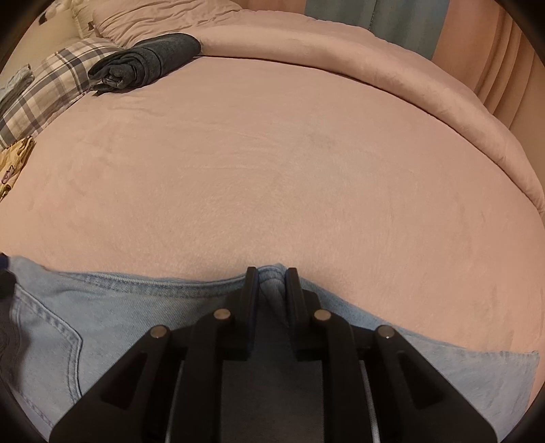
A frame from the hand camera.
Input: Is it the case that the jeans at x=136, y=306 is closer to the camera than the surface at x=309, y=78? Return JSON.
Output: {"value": true}
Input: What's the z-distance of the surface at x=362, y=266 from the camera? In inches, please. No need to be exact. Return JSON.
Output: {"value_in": 5}
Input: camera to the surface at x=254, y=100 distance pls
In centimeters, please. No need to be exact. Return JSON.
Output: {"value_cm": 24}
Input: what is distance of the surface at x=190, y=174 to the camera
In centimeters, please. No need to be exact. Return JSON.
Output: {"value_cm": 16}
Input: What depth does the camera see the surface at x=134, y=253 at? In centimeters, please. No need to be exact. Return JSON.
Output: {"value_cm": 12}
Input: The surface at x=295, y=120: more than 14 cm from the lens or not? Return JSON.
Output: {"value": true}
